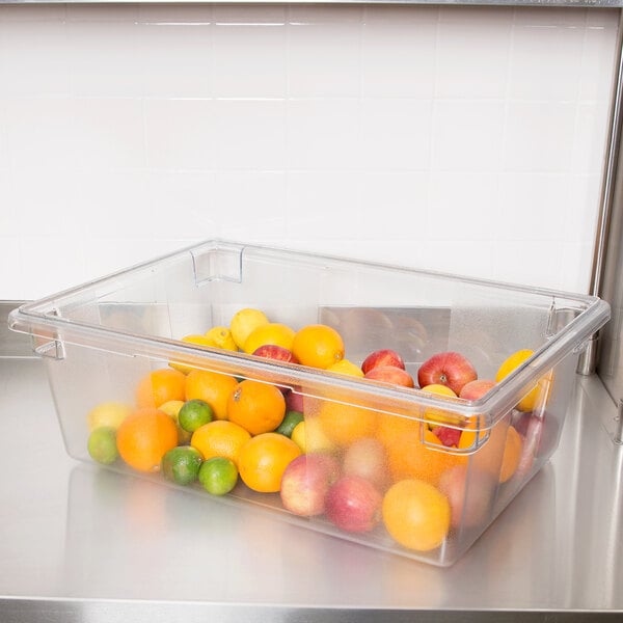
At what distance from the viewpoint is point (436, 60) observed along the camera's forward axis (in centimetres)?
119

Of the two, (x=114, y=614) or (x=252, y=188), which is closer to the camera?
(x=114, y=614)

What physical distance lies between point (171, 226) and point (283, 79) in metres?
0.28

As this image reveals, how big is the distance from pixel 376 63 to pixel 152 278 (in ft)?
1.46

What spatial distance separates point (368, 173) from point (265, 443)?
20.6 inches

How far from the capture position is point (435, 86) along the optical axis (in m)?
1.20

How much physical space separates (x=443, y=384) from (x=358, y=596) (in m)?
0.31

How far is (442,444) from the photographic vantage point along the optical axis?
0.77 meters

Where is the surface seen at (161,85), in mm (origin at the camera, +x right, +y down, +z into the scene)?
(-220, -332, 1217)

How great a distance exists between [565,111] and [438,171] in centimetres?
20

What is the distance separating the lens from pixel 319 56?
119cm

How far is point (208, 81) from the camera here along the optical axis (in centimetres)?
121

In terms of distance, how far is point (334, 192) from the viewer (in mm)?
1253

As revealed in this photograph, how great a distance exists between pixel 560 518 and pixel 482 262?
0.47 m

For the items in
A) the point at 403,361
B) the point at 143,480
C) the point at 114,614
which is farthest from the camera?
the point at 403,361

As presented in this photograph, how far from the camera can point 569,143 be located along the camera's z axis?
121 cm

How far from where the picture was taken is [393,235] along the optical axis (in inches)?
49.9

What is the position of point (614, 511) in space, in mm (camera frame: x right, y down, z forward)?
(339, 224, 927)

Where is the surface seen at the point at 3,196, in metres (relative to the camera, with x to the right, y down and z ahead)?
(-0.47, -0.18, 1.27)

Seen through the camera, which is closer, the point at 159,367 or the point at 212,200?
the point at 159,367

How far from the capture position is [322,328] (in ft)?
3.52

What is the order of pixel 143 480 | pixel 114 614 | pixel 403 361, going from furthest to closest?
pixel 403 361, pixel 143 480, pixel 114 614

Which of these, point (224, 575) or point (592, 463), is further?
point (592, 463)
